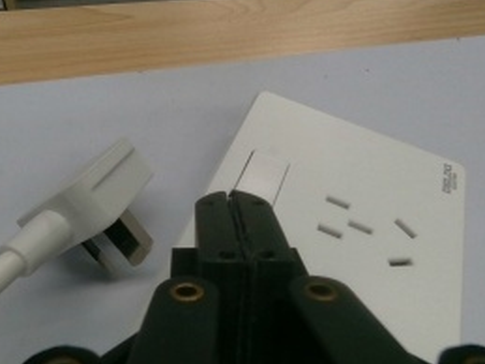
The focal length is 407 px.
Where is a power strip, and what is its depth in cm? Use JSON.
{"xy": [352, 250], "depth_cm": 12.6}
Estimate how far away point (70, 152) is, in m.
0.168
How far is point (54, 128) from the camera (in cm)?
17.5
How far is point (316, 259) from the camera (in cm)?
12.3
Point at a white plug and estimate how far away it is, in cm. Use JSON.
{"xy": [96, 207], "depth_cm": 11.3}
